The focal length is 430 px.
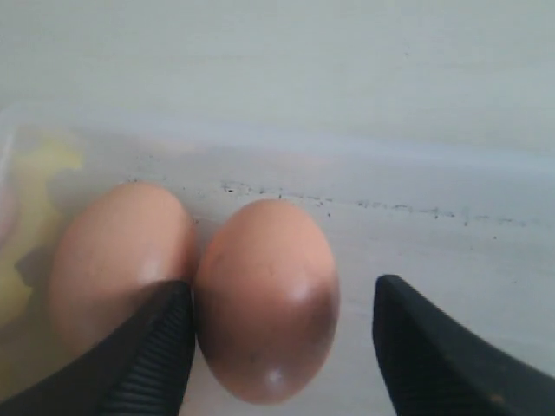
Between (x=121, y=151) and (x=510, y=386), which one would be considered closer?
(x=510, y=386)

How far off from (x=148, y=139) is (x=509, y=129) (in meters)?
0.136

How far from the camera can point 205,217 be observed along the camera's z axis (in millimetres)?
160

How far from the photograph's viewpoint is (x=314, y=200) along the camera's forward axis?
159mm

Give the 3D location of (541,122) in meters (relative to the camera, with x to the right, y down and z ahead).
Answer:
(0.098, -0.026, 0.160)

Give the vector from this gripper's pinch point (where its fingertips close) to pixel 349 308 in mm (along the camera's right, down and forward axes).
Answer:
(25, 8, 32)

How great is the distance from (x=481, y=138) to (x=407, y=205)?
3.8cm

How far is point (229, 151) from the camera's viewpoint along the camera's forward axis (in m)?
0.164

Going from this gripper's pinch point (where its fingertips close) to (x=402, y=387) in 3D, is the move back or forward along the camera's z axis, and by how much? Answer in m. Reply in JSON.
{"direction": "back", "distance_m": 0.022}

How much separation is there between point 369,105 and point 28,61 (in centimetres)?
14.5

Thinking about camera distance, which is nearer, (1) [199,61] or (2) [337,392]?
(2) [337,392]

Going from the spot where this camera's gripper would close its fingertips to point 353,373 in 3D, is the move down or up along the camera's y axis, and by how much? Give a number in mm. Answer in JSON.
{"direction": "down", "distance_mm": 29}

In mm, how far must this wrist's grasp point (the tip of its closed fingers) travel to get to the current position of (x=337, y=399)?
51

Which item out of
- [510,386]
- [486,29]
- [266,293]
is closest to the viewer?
[510,386]

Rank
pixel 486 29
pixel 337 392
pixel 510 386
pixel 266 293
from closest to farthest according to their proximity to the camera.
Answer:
pixel 510 386 → pixel 266 293 → pixel 337 392 → pixel 486 29

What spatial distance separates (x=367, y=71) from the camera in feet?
0.561

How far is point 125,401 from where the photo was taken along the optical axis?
0.072 m

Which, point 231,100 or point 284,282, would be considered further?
point 231,100

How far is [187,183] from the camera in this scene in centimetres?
16.3

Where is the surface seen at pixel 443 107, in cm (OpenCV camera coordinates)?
(6.4, -3.2, 16.5)

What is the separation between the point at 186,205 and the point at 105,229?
43 mm

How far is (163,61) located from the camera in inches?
7.05

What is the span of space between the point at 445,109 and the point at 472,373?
0.117 metres

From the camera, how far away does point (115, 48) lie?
0.597 ft

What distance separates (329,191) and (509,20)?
0.098 metres

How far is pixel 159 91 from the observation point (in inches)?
6.96

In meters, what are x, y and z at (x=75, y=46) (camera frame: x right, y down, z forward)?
(-0.085, -0.062, 0.184)
